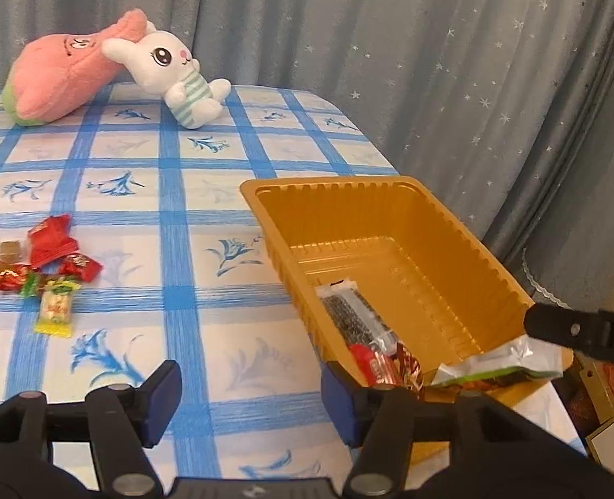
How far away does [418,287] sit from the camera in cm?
40.2

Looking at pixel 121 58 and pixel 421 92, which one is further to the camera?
pixel 421 92

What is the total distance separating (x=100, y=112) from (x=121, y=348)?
438 millimetres

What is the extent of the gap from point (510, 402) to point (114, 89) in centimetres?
72.7

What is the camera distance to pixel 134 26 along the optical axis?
1.487ft

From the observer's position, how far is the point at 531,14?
2.722 ft

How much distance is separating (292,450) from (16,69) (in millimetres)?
575

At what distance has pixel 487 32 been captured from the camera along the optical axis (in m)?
0.878

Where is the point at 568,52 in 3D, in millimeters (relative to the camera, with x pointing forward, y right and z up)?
(860, 747, 547)

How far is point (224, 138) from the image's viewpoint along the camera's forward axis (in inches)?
21.49

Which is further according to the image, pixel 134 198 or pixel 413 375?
pixel 134 198

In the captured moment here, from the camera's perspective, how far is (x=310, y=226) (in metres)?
0.399

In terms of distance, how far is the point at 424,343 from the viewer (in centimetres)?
34.6

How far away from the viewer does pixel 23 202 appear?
349 millimetres

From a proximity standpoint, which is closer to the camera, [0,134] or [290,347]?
[290,347]

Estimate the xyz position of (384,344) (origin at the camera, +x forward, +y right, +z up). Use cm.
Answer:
(30.0, 6.0, -7.1)

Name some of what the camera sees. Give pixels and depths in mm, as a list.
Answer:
- pink plush (63, 74): 432 mm
- dark seaweed bar (354, 315): 317 mm
- gold plastic tray (427, 231): 416 mm
- white rabbit toy (177, 74): 486 mm
- silver-and-green packet (503, 361): 262 mm

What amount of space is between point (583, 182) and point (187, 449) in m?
1.245
